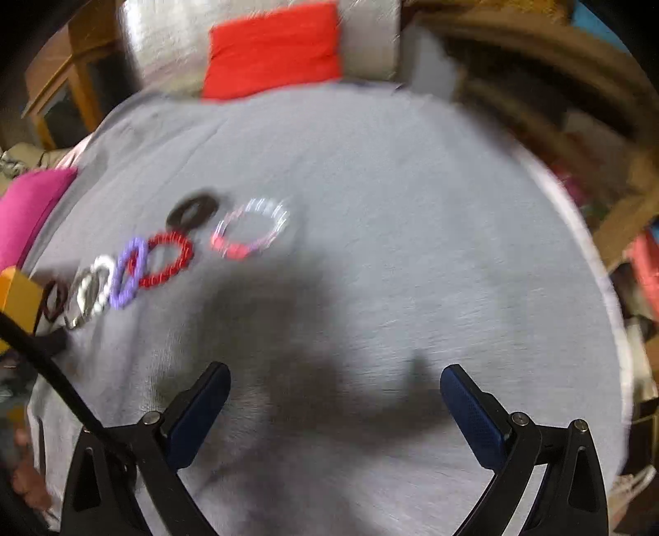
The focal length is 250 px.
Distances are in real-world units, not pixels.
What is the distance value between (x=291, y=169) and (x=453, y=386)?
0.215 metres

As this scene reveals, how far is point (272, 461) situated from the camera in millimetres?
102

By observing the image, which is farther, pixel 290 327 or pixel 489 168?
pixel 489 168

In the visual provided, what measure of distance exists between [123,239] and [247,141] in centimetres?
18.3

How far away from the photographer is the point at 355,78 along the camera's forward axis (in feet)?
2.015

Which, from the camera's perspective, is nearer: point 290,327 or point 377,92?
point 290,327

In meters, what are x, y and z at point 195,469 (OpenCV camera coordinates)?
(-0.074, 0.095, 0.095)

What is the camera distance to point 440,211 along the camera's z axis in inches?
7.21

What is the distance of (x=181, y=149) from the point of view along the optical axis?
278 mm

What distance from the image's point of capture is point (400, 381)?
4.83 inches

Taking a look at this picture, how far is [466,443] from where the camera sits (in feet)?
0.334

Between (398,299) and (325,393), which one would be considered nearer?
(325,393)

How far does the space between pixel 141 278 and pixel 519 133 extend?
1.077 metres

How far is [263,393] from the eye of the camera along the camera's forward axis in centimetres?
12.0

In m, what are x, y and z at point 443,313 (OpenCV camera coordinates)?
(0.065, 0.014, 0.141)

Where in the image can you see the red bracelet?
(166,259)

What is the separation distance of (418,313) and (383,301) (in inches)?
0.85

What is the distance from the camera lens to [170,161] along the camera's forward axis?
0.260 meters
